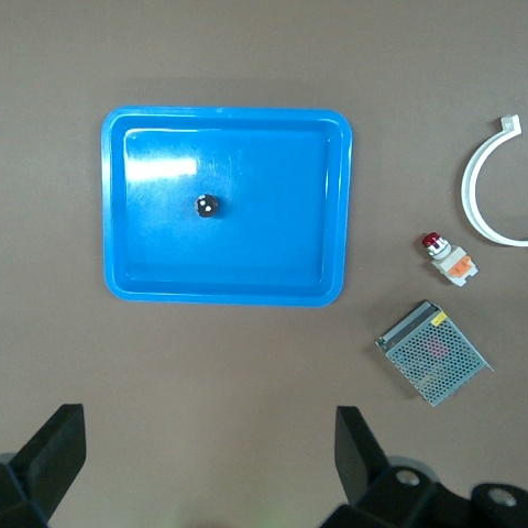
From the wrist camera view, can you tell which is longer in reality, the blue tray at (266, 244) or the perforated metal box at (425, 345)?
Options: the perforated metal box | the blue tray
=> the blue tray
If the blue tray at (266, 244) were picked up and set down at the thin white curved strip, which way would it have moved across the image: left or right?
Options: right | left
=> right
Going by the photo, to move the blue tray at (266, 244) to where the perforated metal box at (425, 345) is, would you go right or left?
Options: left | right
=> right
